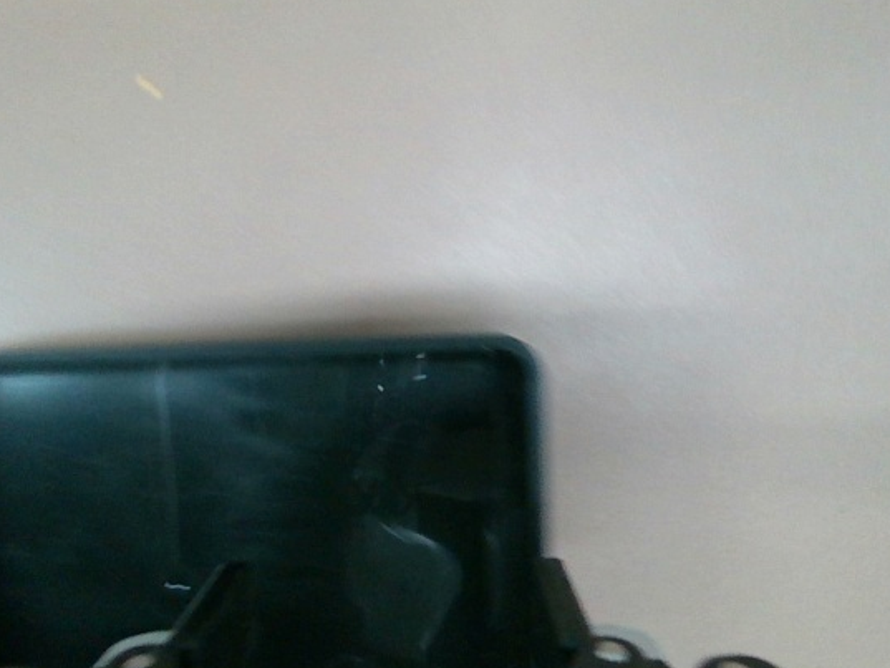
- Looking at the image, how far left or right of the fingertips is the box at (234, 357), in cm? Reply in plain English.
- To line the gripper up with the box at (234, 357), it needs to move 6.8 cm left.
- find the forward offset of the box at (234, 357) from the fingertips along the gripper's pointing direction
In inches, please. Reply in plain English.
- The gripper's remaining advance to be level with the box at (234, 357) is 3.9 in.
